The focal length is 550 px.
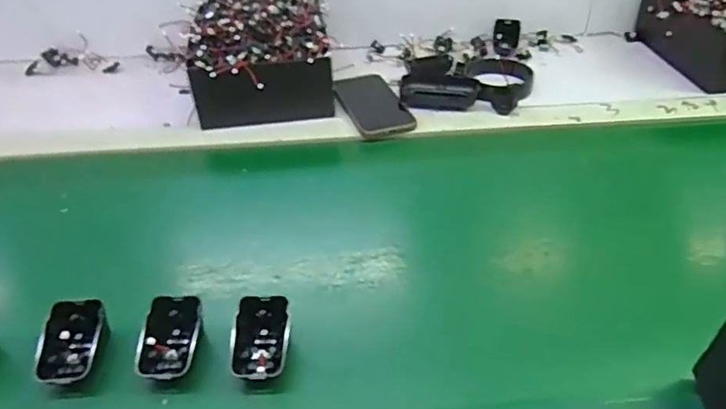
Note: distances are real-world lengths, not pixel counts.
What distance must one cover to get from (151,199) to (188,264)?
137mm

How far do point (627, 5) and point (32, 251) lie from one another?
1.042m

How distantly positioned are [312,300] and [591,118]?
472mm

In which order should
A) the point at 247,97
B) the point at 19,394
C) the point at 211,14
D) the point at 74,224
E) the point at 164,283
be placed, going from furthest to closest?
1. the point at 164,283
2. the point at 74,224
3. the point at 211,14
4. the point at 247,97
5. the point at 19,394

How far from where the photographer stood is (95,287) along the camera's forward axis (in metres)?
0.909

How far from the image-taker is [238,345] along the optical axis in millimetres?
447

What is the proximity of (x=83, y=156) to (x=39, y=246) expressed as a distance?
185mm

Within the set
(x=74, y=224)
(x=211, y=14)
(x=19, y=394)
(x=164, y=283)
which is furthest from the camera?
(x=164, y=283)

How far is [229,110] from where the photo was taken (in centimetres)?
69.4

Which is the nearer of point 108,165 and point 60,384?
point 60,384

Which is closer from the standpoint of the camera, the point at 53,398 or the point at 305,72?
the point at 53,398

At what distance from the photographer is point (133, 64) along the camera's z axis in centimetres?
90.2

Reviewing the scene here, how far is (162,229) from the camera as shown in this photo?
36.97 inches

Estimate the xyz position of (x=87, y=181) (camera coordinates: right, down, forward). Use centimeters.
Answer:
(-40.2, -3.2, 82.8)

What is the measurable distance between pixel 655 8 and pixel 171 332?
0.859 meters

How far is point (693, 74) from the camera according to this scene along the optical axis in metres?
0.791

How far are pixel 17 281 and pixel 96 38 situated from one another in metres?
0.647

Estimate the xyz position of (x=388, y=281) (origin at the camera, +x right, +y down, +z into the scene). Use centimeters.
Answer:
(2.5, 7.4, 53.0)

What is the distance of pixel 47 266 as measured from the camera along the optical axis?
2.890 feet

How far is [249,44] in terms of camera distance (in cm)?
71.3

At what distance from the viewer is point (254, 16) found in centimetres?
75.3

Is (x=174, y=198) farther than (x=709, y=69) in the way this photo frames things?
Yes

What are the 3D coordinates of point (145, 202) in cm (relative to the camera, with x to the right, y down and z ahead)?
(-34.7, -0.2, 90.1)
